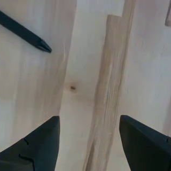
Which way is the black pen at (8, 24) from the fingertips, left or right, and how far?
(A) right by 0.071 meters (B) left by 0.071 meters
(B)

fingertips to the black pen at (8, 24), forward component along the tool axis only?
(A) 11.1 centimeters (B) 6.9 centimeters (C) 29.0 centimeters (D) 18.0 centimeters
(B)

